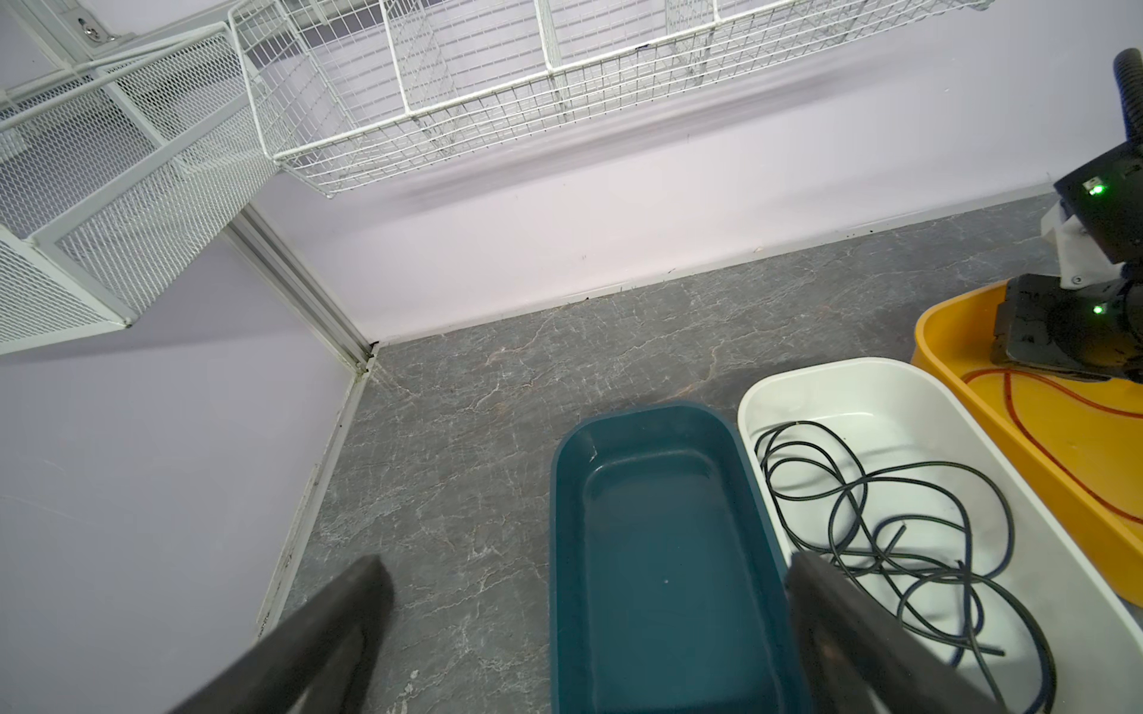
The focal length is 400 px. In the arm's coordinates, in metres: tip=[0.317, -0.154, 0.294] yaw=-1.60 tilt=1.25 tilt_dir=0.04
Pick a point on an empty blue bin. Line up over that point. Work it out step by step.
Empty blue bin: at (656, 525)
Going straight down, the gripper lands at: (660, 711)
Offset right in the picture ≈ 0.015 m
Offset up in the picture ≈ 0.123 m
Picture right, in the arm's axes = (cos(yaw), sin(yaw)) = (cos(-1.60), sin(-1.60)) = (-0.029, -1.000)
Picture up, in the arm's axes = (-sin(yaw), cos(yaw)) = (1.000, -0.029)
Move = offset right * picture right + offset up * picture up = 0.015 * (-0.029, -1.000) + 0.123 * (1.000, -0.029) = (0.123, -0.019) m
New position = tip + move = (0.317, -0.154) + (0.123, -0.019) = (0.440, -0.173) m
Distance to move = sqrt(0.123^2 + (-0.019)^2) = 0.124 m
Already lined up (within 0.02 m)? 0.124 >= 0.02, so no
